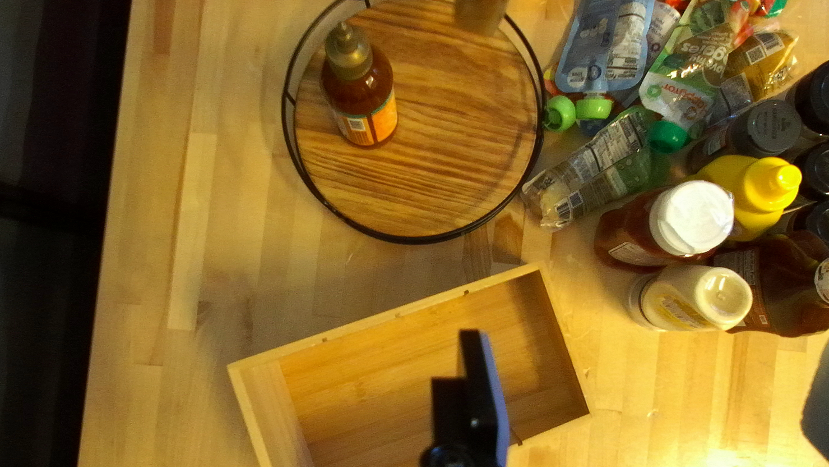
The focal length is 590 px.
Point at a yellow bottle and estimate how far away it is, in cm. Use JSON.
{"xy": [762, 181], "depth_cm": 43.1}
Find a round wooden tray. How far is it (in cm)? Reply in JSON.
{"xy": [417, 189], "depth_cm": 55.1}
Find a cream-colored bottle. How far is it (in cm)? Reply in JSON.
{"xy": [694, 298], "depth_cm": 43.6}
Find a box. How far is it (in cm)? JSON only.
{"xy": [336, 389], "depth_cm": 56.2}
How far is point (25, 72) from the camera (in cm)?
67.4
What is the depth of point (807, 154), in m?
0.467
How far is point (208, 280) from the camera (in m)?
0.578
